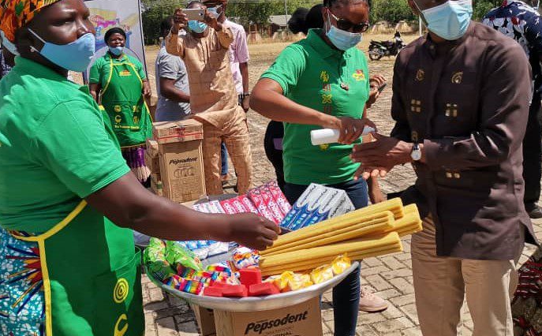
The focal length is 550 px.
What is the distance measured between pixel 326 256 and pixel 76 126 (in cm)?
92

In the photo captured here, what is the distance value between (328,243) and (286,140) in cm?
125

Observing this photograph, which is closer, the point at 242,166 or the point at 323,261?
the point at 323,261

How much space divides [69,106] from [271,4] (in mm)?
75088

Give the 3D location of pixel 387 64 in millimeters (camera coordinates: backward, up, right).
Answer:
(-24472, 4596, 5155)

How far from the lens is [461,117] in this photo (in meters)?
2.27

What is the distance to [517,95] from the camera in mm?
2153

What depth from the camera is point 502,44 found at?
2.17 metres

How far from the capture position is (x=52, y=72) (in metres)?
1.74

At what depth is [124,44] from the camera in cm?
636

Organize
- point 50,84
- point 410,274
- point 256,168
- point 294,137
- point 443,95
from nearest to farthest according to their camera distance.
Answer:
point 50,84, point 443,95, point 294,137, point 410,274, point 256,168

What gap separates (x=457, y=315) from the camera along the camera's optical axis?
256 cm

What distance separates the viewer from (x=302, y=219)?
2190 millimetres

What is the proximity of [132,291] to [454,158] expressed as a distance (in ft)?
4.35

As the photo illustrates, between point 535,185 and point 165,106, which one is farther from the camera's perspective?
point 165,106

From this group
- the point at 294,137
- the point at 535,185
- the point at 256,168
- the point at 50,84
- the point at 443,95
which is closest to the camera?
the point at 50,84

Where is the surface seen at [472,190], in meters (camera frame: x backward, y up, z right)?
(-2.30, -0.09, 0.83)

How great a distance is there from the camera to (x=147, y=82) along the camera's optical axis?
24.4 ft

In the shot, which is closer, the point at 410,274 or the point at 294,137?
the point at 294,137

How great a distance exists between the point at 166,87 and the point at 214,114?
3.35ft

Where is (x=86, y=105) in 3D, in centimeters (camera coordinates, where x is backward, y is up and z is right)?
(-168, 19, -57)

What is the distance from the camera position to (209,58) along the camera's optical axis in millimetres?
6132

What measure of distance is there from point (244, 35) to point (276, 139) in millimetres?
2752
